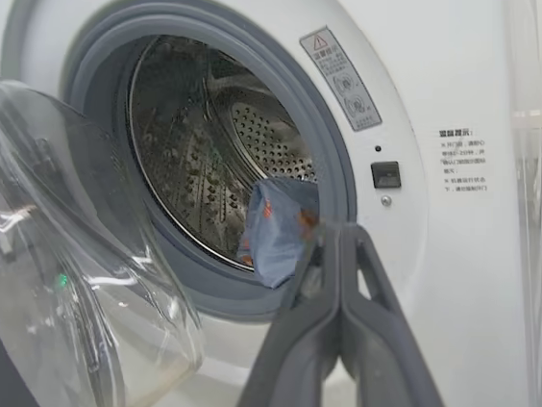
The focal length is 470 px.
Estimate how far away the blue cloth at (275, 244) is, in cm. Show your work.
True size ~ 12.4 cm
Edges: (266, 285), (291, 178)
Size in the image = sqrt((291 - 266)**2 + (285 - 178)**2) = 110 px
Depth = focal length * true size / size in the image = 470 * 12.4 / 110 = 53.0 cm
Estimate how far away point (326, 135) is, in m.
0.366
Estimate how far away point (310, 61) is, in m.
0.350
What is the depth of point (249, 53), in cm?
36.2
